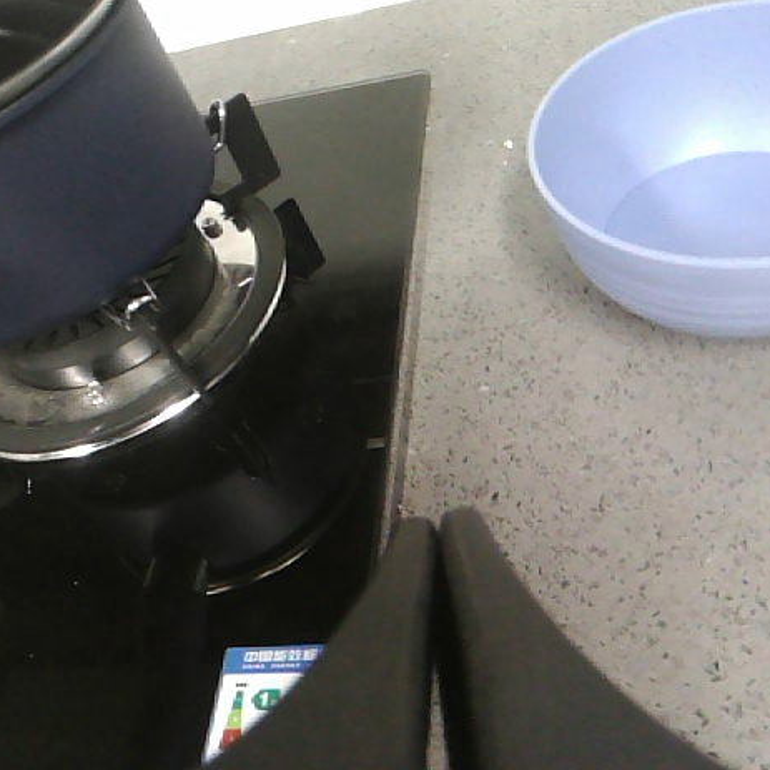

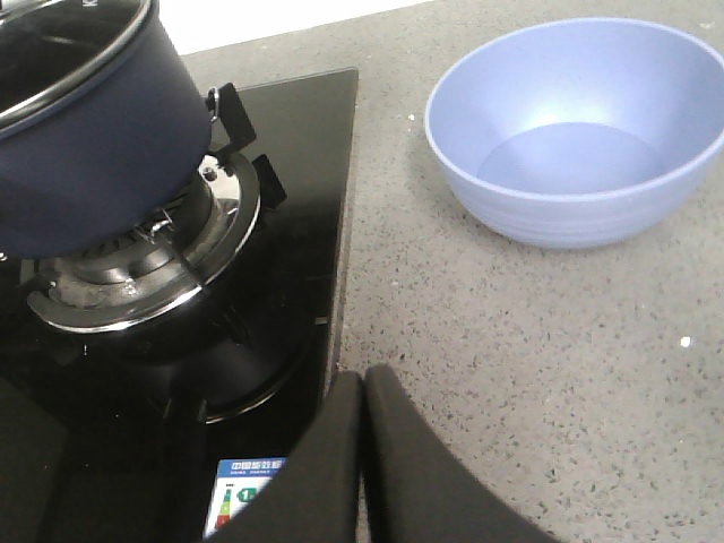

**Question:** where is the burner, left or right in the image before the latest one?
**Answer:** Left

